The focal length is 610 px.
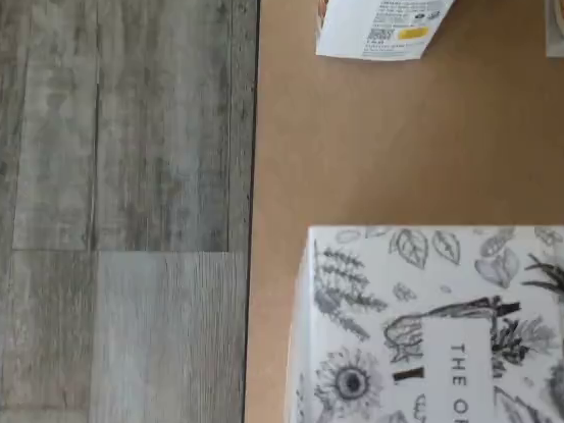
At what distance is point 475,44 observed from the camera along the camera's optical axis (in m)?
0.344

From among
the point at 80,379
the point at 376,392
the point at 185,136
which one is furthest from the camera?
the point at 185,136

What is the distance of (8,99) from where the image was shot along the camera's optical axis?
40.9 cm

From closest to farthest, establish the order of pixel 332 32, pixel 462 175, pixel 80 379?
1. pixel 332 32
2. pixel 462 175
3. pixel 80 379

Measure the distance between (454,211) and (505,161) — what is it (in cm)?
4.0

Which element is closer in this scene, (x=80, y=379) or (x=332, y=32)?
(x=332, y=32)

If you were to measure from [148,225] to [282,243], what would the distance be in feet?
0.372

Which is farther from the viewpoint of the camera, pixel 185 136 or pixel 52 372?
pixel 185 136

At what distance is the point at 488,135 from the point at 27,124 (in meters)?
0.287

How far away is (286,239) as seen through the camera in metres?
0.324

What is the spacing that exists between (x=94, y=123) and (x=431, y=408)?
33.3 cm

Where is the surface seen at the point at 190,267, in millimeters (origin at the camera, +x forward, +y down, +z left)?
(393, 36, 59)

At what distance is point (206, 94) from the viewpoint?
1.360 ft

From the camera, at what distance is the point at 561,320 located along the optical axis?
135 mm

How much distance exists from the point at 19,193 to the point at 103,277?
77 millimetres

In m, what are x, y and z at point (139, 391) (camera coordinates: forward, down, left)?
(0.378, 0.111, 0.088)

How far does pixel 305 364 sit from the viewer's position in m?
0.146

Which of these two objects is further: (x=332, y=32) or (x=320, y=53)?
(x=320, y=53)

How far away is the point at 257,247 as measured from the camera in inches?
12.75

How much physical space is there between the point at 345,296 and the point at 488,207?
0.702ft

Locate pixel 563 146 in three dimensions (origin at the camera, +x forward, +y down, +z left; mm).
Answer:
(335, -35, -153)

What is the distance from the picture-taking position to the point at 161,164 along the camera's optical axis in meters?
0.405

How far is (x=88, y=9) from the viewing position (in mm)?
423
